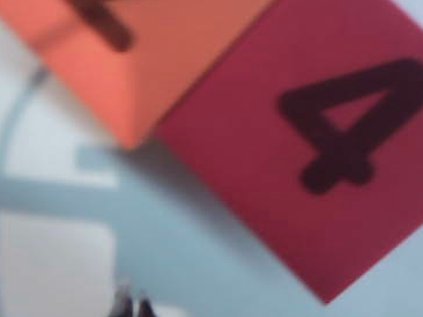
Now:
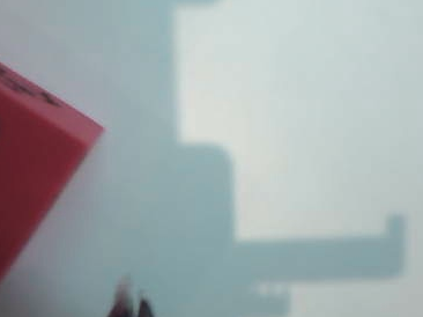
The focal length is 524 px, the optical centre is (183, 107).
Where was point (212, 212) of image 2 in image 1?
out of view
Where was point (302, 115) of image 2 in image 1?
out of view
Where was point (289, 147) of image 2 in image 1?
out of view
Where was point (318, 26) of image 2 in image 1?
out of view
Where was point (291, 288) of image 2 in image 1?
out of view
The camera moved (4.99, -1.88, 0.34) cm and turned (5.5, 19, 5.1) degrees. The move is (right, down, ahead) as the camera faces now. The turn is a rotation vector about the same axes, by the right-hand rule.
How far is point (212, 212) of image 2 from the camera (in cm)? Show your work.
Same point in image 1: out of view, so can't triangulate
Depth by eye ≈ 15.8 cm
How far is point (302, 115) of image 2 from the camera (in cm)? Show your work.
Same point in image 1: out of view, so can't triangulate
Depth by eye ≈ 15.9 cm
